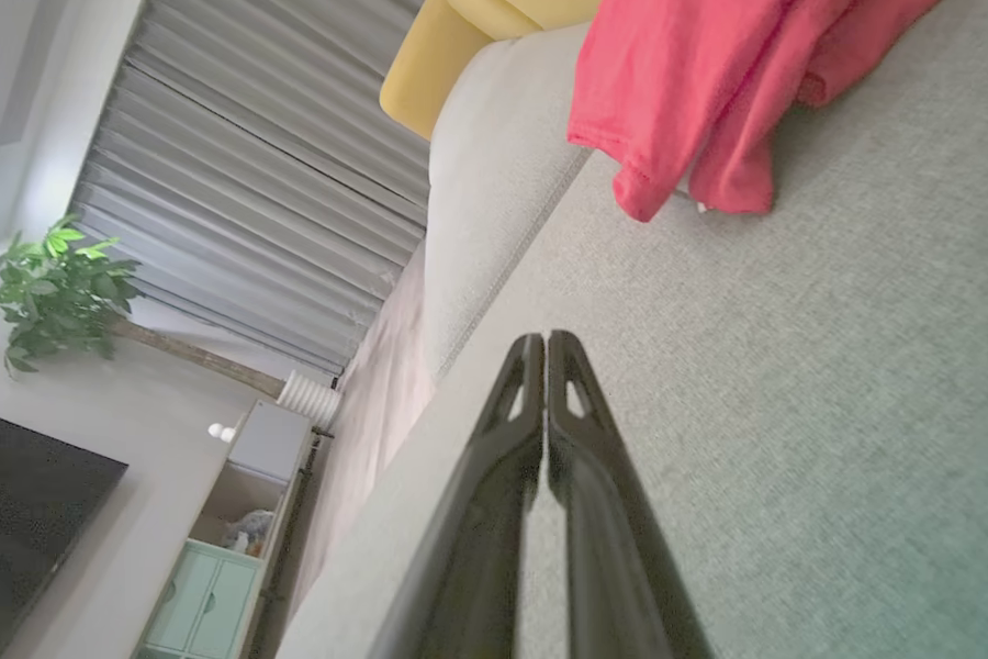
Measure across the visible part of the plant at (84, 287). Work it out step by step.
Actual size ≈ 72.9 cm
Edges: (6, 322), (137, 264)
Apparent size = √((137 - 6)² + (322 - 264)²) = 143 px
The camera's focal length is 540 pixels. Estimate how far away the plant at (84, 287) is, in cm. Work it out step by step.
Distance from the camera = focal length × actual size / apparent size = 540 × 72.9 / 143 = 275.3 cm
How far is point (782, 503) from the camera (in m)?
0.16
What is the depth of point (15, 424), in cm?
241.1
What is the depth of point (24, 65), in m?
2.87
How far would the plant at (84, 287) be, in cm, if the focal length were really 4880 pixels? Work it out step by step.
Distance from the camera = focal length × actual size / apparent size = 4880 × 72.9 / 143 = 2487.8 cm
